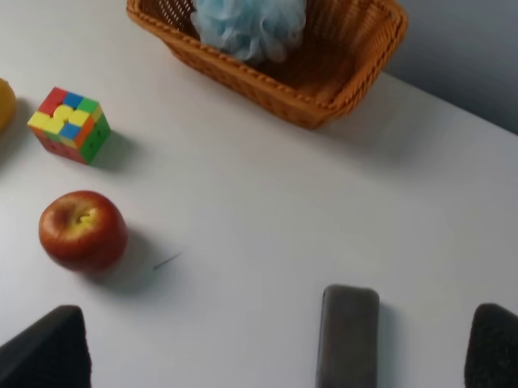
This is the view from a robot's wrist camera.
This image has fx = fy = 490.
**Question:** fingertip offset to the blackboard eraser at x=349, y=333 in gripper frame? Tell me briefly.
**Answer:** 8.1cm to the right, 21.3cm down and 26.9cm forward, gripper frame.

**Question:** Is the glossy red apple at x=82, y=229 less than 45cm away from the gripper tips or not? Write 1 for yes and 0 for no.
**Answer:** 1

